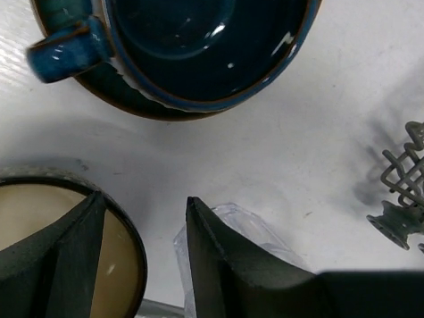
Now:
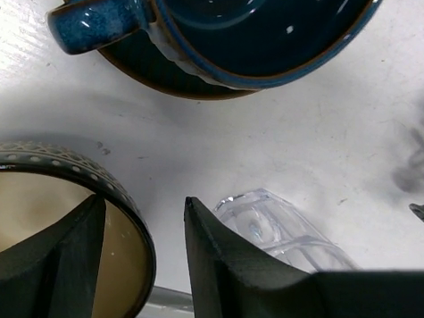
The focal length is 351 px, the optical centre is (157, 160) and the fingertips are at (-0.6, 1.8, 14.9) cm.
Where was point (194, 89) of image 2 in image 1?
[161, 112]
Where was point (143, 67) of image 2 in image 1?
[116, 92]
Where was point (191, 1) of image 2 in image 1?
[157, 35]
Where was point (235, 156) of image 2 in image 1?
[205, 172]
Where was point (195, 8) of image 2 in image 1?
[161, 41]
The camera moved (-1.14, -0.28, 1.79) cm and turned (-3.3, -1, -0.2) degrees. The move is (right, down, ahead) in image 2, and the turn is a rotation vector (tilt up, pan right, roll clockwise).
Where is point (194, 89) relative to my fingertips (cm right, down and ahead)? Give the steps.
Same point in image 1: (161, 112)
Lens distortion: small
Corrected for the turn = (161, 112) rotated by (3.3, 1, 0.2) degrees = (167, 91)
Parallax in x = 167 − 194 = -27 px
Pixels from centre = 167 − 157 = 10 px
Depth = (focal length × move right − pixels from centre × move ahead) / parallax = (351 × (-1.14) − 10 × 1.79) / (-27) = (-400.14 − 17.9) / (-27) = -418.04 / (-27) = 15.5 cm
Right of the camera = (x − centre x) × depth / focal length = (194 − 157) × 15.5 / 351 = 1.6 cm
Down from the camera = (y − centre y) × depth / focal length = (89 − 160) × 15.5 / 351 = -3.1 cm
From the fingertips = (right, down, depth) − fingertips = (1.6, -3.1, 15.5) − (-0.6, 1.8, 14.9) = (2.2, -4.9, 0.6) cm
Between the fingers? no
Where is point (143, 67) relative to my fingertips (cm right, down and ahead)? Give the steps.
Same point in image 1: (116, 92)
Lens distortion: small
Corrected for the turn = (116, 92) rotated by (3.3, 1, 0.2) degrees = (122, 71)
Parallax in x = 122 − 143 = -21 px
Pixels from centre = 122 − 157 = -35 px
Depth = (focal length × move right − pixels from centre × move ahead) / parallax = (351 × (-1.14) − (-35) × 1.79) / (-21) = (-400.14 − (-62.65)) / (-21) = -337.49 / (-21) = 16.1 cm
Right of the camera = (x − centre x) × depth / focal length = (143 − 157) × 16.1 / 351 = -0.6 cm
Down from the camera = (y − centre y) × depth / focal length = (67 − 160) × 16.1 / 351 = -4.3 cm
From the fingertips = (right, down, depth) − fingertips = (-0.6, -4.3, 16.1) − (-0.6, 1.8, 14.9) = (0.0, -6.1, 1.2) cm
Between the fingers? no
